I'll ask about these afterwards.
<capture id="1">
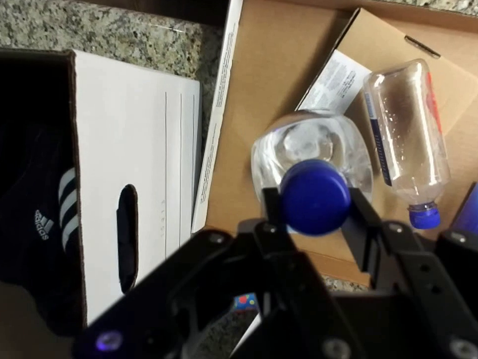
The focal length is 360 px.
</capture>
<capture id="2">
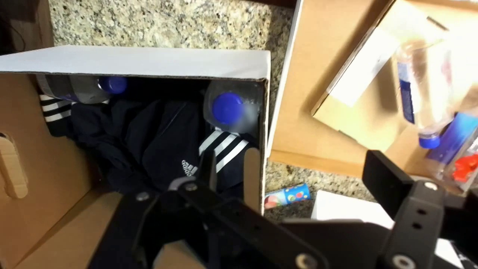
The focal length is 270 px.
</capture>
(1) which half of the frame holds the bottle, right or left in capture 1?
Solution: right
